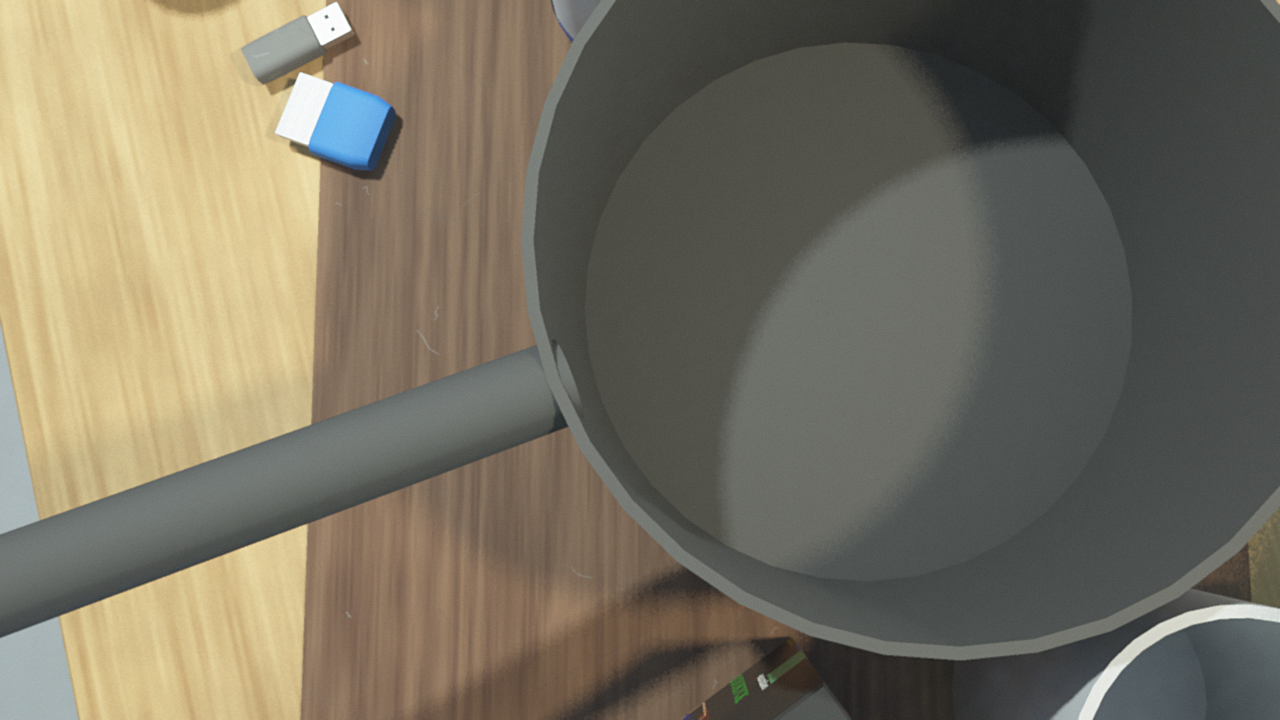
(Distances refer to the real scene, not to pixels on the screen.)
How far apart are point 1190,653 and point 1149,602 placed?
0.131 metres

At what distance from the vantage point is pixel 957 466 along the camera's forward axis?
0.349 meters

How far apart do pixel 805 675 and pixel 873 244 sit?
0.149 m

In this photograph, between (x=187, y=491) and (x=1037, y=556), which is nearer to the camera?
(x=187, y=491)

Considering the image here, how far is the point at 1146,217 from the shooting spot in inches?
13.22

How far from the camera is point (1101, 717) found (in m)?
0.339

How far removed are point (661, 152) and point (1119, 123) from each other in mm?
149

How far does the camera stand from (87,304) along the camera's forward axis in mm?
370

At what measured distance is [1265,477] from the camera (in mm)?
244

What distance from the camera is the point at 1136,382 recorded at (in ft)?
1.119

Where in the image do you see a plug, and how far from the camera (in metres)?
(296, 43), 0.366 metres

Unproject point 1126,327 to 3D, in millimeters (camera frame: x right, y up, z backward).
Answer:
(166, 11, -352)

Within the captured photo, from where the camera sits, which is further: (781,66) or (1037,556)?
(781,66)

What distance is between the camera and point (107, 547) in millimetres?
225

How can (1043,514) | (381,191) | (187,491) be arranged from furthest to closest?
(381,191)
(1043,514)
(187,491)

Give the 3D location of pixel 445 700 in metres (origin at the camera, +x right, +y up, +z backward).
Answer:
(-0.066, -0.116, -0.350)

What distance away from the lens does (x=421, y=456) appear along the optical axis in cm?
24.0

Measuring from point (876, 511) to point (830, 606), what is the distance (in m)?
0.080
